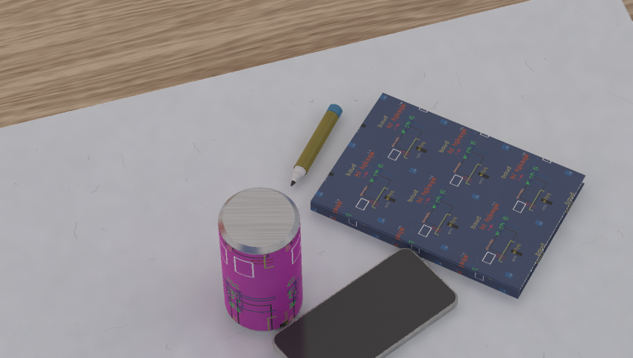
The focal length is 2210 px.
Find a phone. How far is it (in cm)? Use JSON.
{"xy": [371, 312], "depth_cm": 185.3}
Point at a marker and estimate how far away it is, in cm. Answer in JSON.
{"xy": [316, 142], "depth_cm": 195.5}
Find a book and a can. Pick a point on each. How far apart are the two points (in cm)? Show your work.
Book: pixel (448, 194), depth ≈ 191.9 cm
Can: pixel (261, 258), depth ≈ 176.2 cm
Offset in the image plane ≈ 16.6 cm
Depth offset = 191.9 - 176.2 = 15.7 cm
Total distance = √(offset in the image plane² + depth offset²) = √(16.6² + 15.7²) = 22.8 cm
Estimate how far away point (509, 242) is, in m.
1.888
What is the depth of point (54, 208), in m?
1.932
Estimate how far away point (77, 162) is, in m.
1.961
